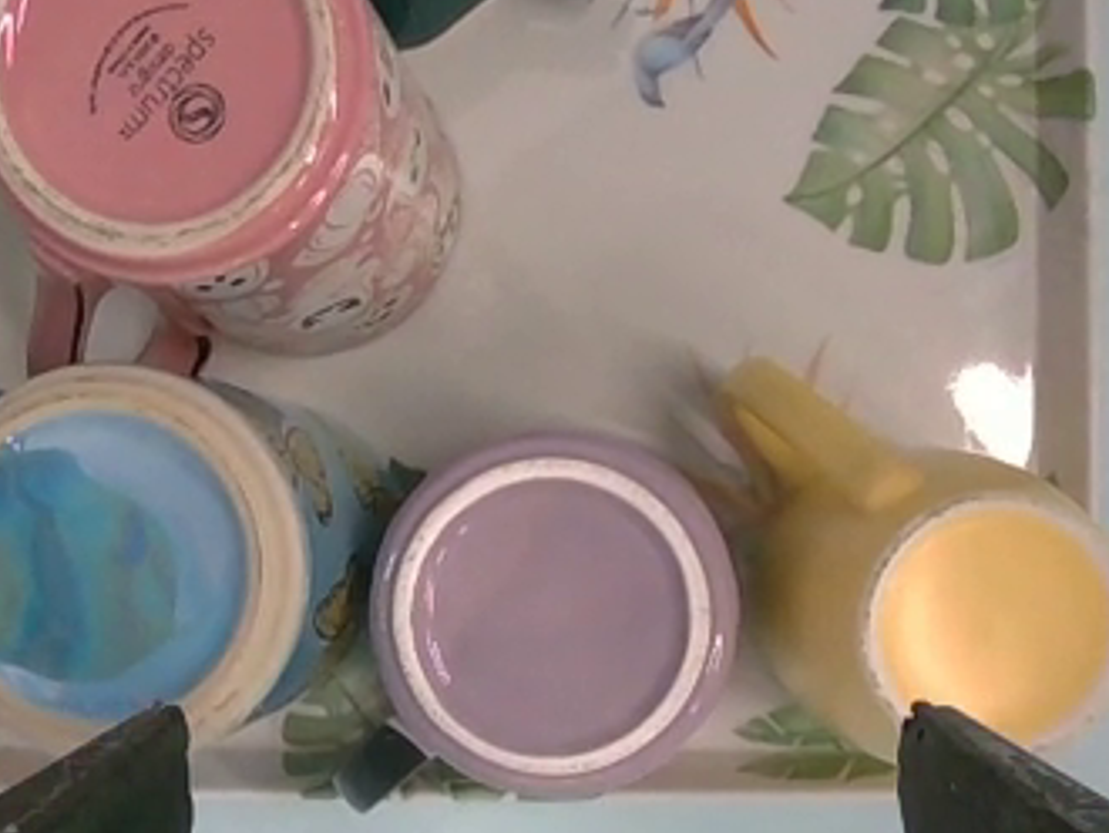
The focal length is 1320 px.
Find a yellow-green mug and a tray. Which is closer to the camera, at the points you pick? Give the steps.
Yellow-green mug: at (919, 572), depth ≈ 27.0 cm
Tray: at (687, 203), depth ≈ 37.0 cm
Depths: 27.0 < 37.0
Closer to the camera: yellow-green mug
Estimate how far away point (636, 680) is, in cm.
28.9
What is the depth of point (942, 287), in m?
0.37
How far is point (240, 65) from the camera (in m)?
0.26
